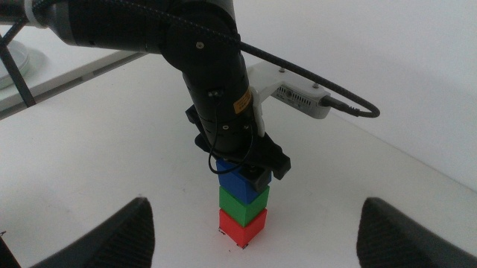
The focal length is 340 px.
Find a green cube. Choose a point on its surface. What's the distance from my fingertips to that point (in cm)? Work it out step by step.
Where the fingertips would meet: at (257, 223), depth ≈ 11.9 cm
Green cube: at (242, 212), depth ≈ 44.1 cm
Forward = object depth − fingertip depth = 44.1 − 11.9 = 32.2 cm
Right of the fingertips ≈ -0.2 cm
Down from the fingertips ≈ 7.2 cm
Total distance = √(forward² + right² + down²) = √(32.2² + (-0.2)² + 7.2²) = 33.0 cm
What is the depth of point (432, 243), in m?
0.085
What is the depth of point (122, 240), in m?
0.090
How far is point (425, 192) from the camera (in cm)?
59.7
